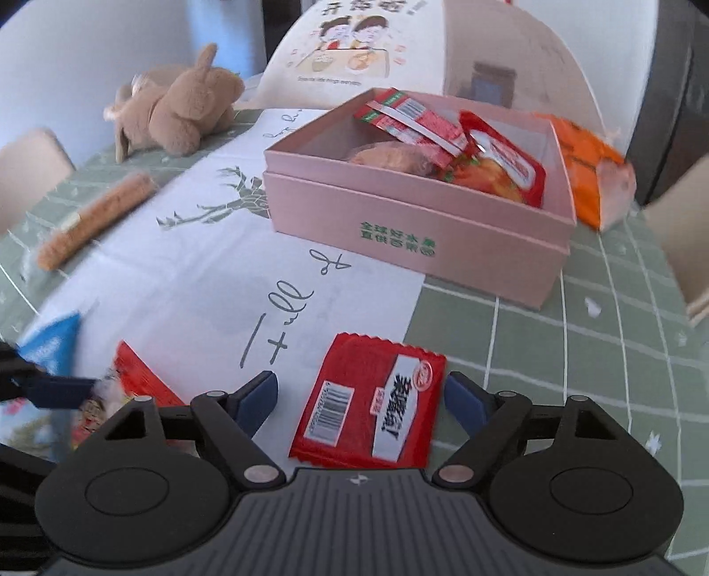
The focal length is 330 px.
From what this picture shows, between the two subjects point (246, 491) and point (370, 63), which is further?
point (370, 63)

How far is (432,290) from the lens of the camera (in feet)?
0.666

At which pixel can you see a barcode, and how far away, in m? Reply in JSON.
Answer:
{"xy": [329, 414], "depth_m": 0.126}

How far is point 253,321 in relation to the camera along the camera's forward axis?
18.8cm

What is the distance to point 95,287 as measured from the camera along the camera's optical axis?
0.210 metres

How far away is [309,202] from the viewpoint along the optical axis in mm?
209

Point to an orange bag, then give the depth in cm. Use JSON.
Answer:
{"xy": [584, 173], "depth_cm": 24.5}

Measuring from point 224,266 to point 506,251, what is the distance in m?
0.184

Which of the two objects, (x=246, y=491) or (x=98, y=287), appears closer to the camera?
(x=246, y=491)

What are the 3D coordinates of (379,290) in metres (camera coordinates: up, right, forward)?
(0.005, 0.012, 0.204)

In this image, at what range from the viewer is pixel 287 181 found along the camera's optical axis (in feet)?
0.668

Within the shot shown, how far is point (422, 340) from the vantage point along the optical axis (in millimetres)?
179

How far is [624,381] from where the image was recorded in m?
0.151

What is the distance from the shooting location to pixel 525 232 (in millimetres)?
159

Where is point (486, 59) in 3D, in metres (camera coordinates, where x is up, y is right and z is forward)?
(0.362, 0.193, 0.378)

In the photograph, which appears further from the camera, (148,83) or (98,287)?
(148,83)

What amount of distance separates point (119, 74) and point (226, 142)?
200.2 centimetres

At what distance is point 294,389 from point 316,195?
0.119m

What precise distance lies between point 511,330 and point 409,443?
0.334 ft
